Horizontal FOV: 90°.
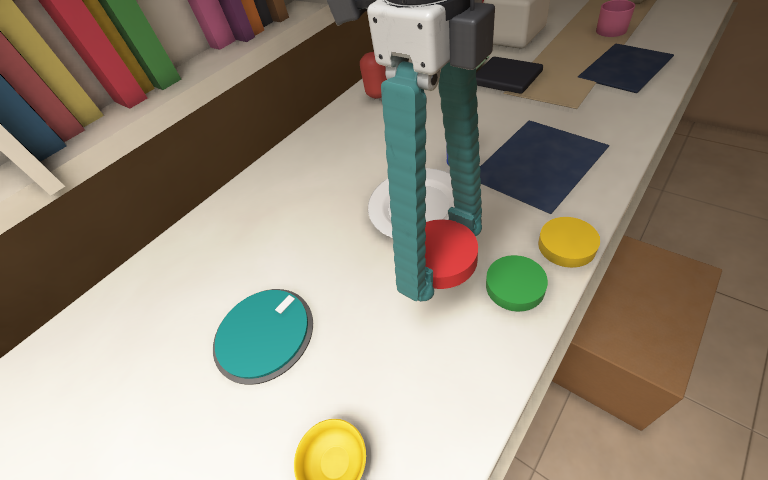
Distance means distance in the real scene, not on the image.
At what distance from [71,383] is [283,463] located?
0.448m

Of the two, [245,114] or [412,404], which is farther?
[245,114]

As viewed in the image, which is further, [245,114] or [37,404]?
[245,114]

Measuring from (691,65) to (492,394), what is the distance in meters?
1.053

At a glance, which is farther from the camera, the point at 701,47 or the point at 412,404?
the point at 701,47

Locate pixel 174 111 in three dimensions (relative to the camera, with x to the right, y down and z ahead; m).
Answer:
(-0.495, -0.304, 0.914)

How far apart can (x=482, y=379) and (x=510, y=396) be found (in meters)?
0.045

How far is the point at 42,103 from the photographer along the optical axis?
0.790 meters

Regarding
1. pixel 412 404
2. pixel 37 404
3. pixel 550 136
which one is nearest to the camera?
pixel 412 404

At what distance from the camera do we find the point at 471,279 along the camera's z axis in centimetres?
70.7

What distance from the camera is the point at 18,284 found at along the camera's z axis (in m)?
1.223

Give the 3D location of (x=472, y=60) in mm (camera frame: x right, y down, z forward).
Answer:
(65, -132, 285)

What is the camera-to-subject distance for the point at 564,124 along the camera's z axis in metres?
0.951

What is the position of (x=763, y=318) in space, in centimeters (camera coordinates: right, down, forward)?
(129.1, 26.7, 131.5)

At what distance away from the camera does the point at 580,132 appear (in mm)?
922

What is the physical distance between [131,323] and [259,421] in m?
0.367

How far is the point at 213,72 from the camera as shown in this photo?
957mm

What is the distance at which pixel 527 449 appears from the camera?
46.39 inches

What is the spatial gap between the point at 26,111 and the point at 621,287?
1.510 m

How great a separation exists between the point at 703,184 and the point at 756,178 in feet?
0.705

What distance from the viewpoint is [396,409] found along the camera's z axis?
58.2 cm

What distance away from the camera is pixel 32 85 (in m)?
0.768

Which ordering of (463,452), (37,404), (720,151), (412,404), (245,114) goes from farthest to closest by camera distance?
(720,151)
(245,114)
(37,404)
(412,404)
(463,452)
